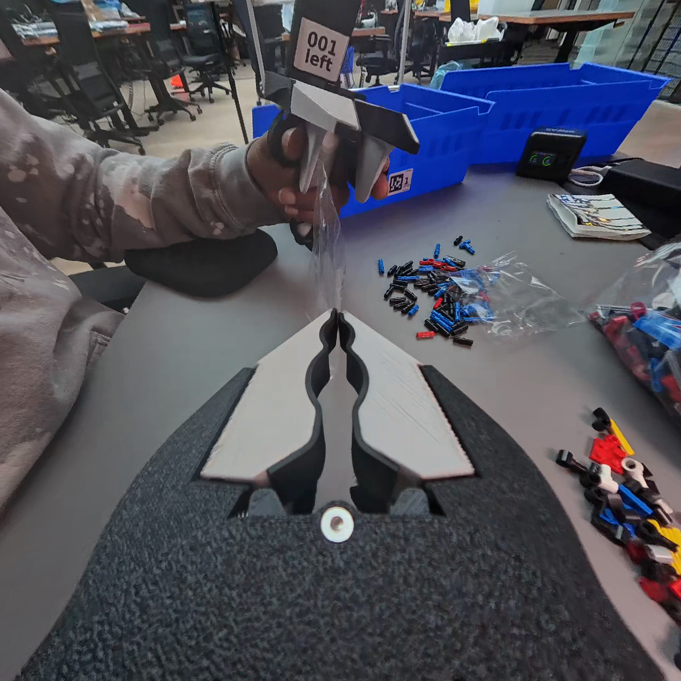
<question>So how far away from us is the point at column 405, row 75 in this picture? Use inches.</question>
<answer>182 inches.</answer>
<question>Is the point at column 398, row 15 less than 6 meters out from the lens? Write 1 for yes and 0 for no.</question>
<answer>1</answer>
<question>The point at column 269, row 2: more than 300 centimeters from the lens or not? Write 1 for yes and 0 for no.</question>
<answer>0</answer>
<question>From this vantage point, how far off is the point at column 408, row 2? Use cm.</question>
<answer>169 centimeters.</answer>
